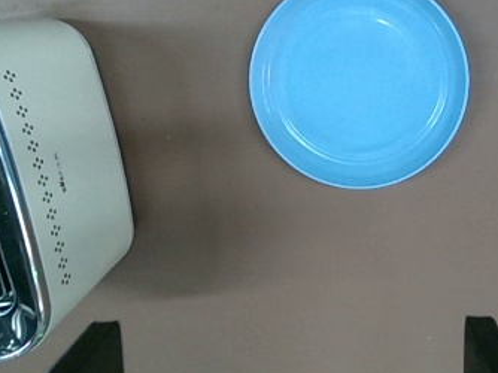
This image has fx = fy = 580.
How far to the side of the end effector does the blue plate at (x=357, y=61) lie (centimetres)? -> About 3.1 cm to the right, I think.
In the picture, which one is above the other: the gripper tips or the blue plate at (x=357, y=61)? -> In the picture, the blue plate at (x=357, y=61) is above the gripper tips.
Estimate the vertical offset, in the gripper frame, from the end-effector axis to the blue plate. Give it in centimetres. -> Around 7.6 cm up, I think.
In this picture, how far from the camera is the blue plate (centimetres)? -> It's about 53.6 cm away.
